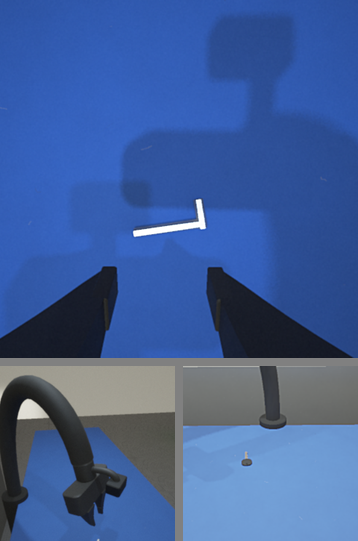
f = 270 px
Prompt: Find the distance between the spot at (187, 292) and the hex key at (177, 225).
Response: about 5.5 cm

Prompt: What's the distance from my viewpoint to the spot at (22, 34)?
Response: about 20.4 cm

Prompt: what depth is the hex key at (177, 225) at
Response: about 20.3 cm

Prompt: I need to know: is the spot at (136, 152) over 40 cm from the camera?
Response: no

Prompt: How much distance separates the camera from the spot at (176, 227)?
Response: about 20.3 cm

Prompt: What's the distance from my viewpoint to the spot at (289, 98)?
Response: about 20.8 cm

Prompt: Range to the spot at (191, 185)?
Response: about 20.9 cm

